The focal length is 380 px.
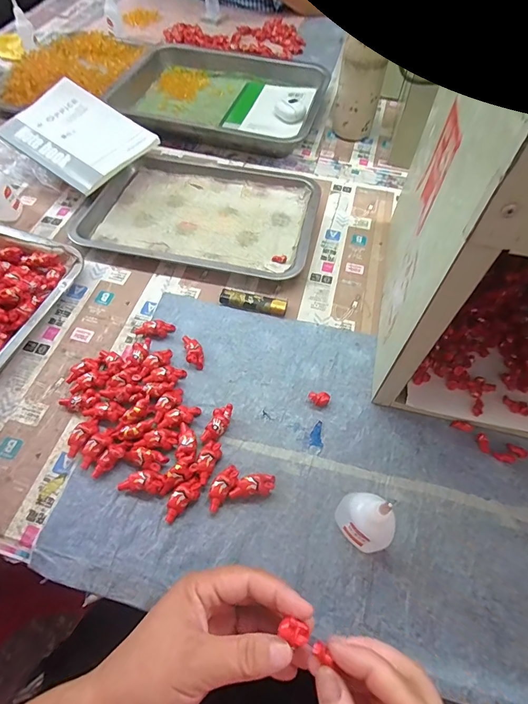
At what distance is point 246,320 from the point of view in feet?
1.462

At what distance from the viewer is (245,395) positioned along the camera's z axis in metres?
0.394

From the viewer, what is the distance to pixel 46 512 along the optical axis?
0.332m

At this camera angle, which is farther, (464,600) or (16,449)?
(16,449)

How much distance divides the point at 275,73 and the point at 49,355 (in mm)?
656

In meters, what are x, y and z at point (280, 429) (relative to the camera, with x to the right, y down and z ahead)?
(0.016, 0.077, 0.375)

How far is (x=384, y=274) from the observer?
48.6 cm

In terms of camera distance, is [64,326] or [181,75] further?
[181,75]

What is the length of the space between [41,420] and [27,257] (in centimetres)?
21.1

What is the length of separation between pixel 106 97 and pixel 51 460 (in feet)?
1.997

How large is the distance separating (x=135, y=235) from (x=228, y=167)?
202 mm

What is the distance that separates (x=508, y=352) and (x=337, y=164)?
39.6 cm

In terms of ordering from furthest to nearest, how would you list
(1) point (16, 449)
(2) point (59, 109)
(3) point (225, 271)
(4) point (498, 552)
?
(2) point (59, 109)
(3) point (225, 271)
(1) point (16, 449)
(4) point (498, 552)

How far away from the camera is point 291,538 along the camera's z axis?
1.056 ft

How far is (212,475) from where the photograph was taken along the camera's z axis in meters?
0.349

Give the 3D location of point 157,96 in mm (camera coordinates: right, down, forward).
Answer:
(-197, -473, 701)

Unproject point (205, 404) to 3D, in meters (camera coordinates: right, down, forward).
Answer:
(-0.060, 0.053, 0.387)

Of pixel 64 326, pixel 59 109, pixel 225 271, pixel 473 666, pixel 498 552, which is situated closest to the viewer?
pixel 473 666

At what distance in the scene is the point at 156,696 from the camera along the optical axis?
0.210 m

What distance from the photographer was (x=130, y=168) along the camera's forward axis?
573mm

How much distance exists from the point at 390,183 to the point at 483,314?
27.8 cm

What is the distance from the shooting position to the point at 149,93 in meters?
0.705

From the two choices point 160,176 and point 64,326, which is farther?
point 160,176
